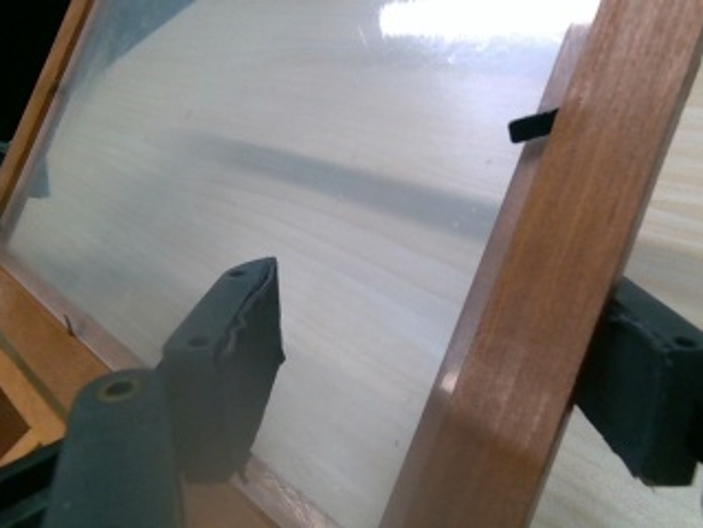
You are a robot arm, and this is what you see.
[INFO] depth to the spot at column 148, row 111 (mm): 396
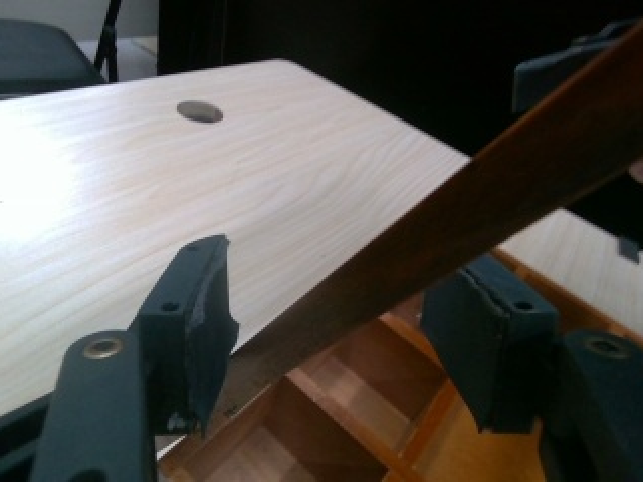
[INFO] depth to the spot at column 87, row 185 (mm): 314
